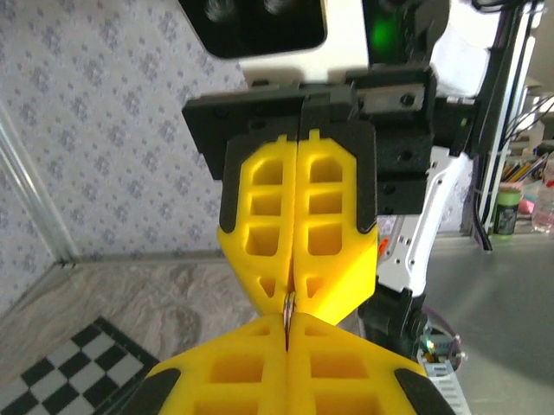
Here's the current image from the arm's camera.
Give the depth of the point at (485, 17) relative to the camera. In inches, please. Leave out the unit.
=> 22.5
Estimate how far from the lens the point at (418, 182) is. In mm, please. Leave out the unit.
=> 150
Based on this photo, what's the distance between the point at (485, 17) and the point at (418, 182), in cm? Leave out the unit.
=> 59.7
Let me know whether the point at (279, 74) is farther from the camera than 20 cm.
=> no
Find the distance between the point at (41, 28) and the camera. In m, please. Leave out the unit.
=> 0.632
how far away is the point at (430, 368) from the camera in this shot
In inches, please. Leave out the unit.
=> 20.2
